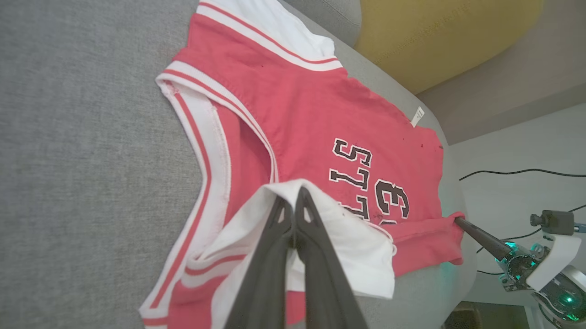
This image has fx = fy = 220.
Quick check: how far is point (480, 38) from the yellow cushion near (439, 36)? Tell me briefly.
My estimate is 11.1 cm.
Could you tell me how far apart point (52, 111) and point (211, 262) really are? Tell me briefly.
It comes to 10.8 cm.
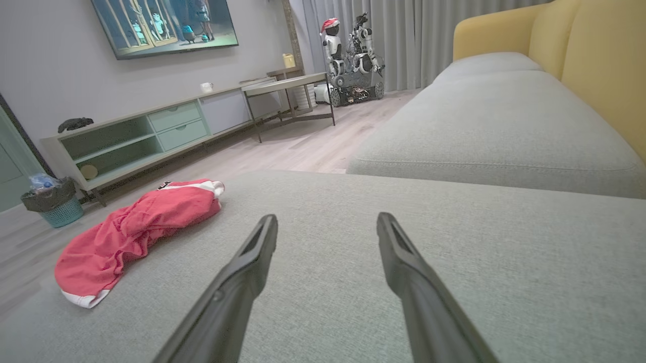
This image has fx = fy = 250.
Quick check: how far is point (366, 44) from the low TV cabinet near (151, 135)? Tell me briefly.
My estimate is 256.5 cm.
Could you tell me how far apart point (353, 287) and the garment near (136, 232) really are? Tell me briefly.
It comes to 29.4 cm.
